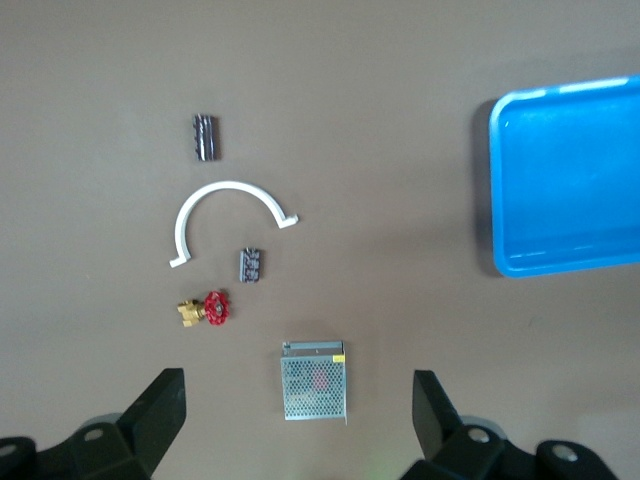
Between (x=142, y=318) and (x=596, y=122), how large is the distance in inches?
29.35

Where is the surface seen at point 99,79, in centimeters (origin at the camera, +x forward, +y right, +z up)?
(53.7, -31.3, 23.1)

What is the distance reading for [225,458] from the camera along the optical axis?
0.672 metres

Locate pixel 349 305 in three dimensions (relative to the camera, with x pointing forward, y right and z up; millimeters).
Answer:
(612, 41, -97)

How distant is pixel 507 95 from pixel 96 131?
22.65 inches

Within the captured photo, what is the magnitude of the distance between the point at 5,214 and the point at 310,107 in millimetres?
483

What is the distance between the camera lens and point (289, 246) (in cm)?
59.1

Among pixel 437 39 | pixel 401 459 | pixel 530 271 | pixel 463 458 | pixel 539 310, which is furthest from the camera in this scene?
pixel 401 459

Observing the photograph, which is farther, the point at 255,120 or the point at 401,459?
the point at 401,459

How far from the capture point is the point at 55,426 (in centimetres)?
65.5

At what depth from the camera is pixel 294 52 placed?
1.747 feet

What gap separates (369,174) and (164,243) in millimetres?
326

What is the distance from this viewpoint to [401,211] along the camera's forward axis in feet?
1.905

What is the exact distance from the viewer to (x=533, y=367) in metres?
0.638

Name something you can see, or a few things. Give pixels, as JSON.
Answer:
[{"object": "mesh box", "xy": [314, 379]}]

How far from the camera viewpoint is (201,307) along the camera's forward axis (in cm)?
59.5

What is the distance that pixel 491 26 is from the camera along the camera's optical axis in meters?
0.527

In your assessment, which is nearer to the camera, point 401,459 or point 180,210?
point 180,210
